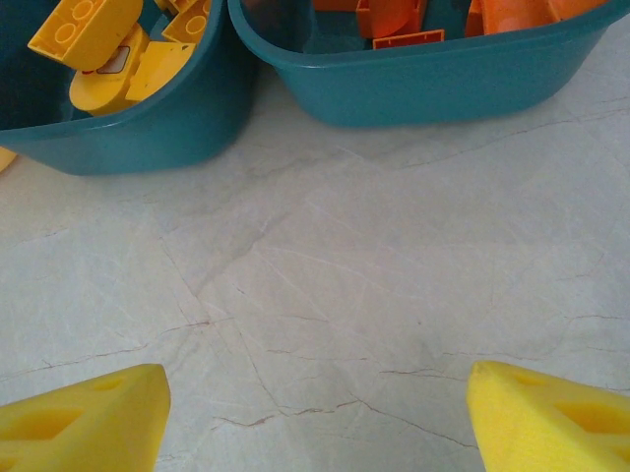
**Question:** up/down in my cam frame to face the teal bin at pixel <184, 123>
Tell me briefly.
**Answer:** I'd say up.

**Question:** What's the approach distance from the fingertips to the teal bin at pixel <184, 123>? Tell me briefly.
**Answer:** Approximately 11.6 centimetres.

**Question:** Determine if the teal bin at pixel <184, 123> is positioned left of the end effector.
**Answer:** yep

